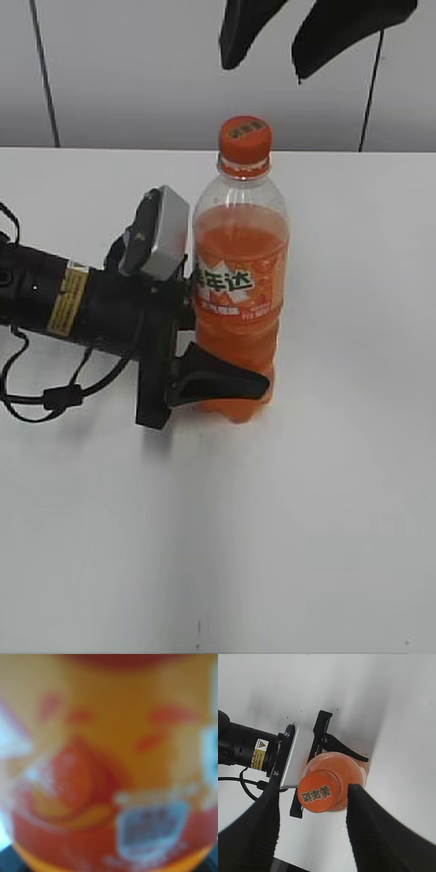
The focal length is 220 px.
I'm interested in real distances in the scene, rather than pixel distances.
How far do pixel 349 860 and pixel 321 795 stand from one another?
0.294 meters

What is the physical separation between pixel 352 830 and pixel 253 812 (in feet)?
0.158

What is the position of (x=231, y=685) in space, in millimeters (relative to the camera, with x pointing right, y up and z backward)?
(-196, 159, -445)

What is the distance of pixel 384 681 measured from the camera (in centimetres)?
38.2

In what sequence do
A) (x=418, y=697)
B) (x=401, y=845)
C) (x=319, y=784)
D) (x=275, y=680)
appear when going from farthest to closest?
(x=275, y=680)
(x=418, y=697)
(x=319, y=784)
(x=401, y=845)

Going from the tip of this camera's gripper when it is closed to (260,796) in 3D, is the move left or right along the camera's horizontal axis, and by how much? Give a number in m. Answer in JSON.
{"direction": "left", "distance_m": 0.023}

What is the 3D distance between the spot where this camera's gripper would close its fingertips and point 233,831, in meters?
0.052

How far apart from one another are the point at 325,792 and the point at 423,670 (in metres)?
0.317

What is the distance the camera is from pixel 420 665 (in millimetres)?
369

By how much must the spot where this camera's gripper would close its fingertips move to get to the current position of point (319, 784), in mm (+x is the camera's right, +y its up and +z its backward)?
(2, 6, -31)

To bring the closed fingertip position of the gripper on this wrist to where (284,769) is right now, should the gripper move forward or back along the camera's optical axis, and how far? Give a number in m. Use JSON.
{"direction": "forward", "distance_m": 0.107}

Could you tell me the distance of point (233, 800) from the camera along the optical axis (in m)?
0.444

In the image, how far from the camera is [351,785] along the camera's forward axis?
0.119m

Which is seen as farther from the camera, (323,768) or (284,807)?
(284,807)

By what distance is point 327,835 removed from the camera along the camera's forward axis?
409mm

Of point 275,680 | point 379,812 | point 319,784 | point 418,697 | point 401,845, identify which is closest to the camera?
point 401,845

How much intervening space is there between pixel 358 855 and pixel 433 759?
0.314 meters

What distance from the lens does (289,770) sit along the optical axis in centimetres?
22.8

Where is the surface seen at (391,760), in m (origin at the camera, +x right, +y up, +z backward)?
(0.108, 0.004, -0.383)

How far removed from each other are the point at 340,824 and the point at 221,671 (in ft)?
1.274

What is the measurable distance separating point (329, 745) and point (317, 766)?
0.114 m

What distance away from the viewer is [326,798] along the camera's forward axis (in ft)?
0.496

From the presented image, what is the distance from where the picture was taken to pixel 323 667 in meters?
0.404

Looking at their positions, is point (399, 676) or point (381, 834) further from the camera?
point (399, 676)

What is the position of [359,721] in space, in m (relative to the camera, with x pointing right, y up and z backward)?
(0.057, 0.072, -0.393)

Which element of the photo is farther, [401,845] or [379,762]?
[379,762]

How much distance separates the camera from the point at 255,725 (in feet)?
1.430
